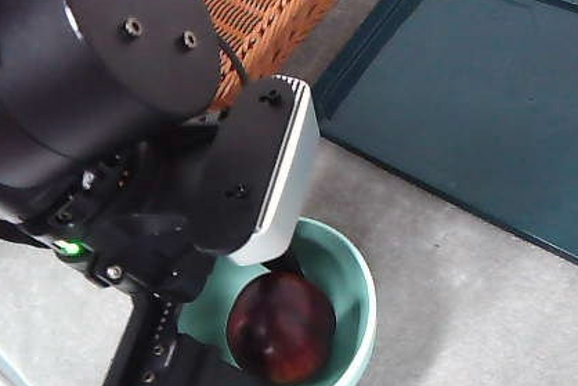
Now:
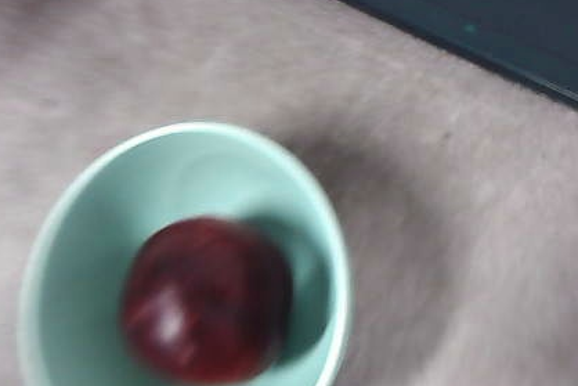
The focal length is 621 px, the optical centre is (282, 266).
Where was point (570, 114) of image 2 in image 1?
[512, 237]
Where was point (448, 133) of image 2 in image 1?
[437, 244]
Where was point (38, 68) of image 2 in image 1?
hidden
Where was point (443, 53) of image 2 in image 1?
[436, 197]
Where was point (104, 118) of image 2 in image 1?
hidden
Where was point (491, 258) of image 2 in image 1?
[464, 319]
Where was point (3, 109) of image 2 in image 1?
hidden
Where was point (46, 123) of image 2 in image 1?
hidden
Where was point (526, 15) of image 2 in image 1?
[486, 180]
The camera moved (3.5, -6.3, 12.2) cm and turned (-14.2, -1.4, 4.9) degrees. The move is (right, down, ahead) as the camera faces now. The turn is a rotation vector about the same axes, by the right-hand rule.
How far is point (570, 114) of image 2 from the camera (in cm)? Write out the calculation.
Same point in image 1: (512, 237)
Lens distortion: small
With the camera's turn undone = (512, 237) rotated by (14.2, 1.4, -4.9) degrees = (531, 55)
Disparity in y = 55 − 114 = -59 px
Pixels from centre = 55 − 266 = -211 px
Depth = (focal length × move down − pixels from centre × move ahead) ÷ disparity = (621 × (-6.3) − (-211) × 12.2) ÷ (-59) = (-3912.3 − (-2574.2)) ÷ (-59) = -1338.1 ÷ (-59) = 22.7 cm
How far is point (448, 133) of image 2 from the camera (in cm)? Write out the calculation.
Same point in image 1: (437, 244)
Lens distortion: small
With the camera's turn undone = (437, 244) rotated by (14.2, 1.4, -4.9) degrees = (451, 70)
Disparity in y = 70 − 133 = -63 px
Pixels from centre = 70 − 266 = -196 px
Depth = (focal length × move down − pixels from centre × move ahead) ÷ disparity = (621 × (-6.3) − (-196) × 12.2) ÷ (-63) = (-3912.3 − (-2391.2)) ÷ (-63) = -1521.1 ÷ (-63) = 24.1 cm
